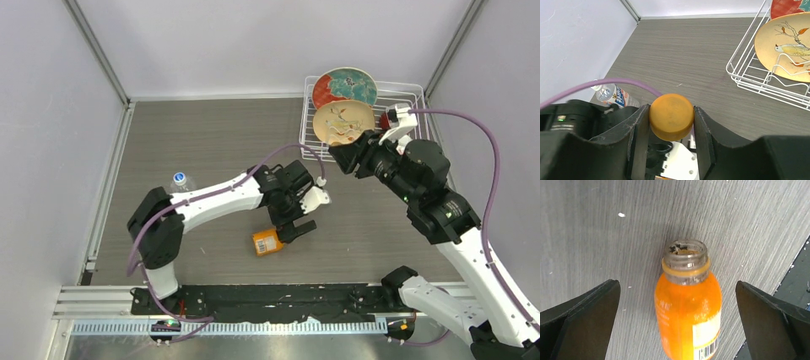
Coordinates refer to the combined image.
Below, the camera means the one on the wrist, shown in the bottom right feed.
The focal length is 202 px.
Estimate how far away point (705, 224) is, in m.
0.190
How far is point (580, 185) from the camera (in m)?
0.160
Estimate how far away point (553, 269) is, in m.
0.196
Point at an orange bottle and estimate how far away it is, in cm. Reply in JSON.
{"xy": [689, 319], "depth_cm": 15.4}
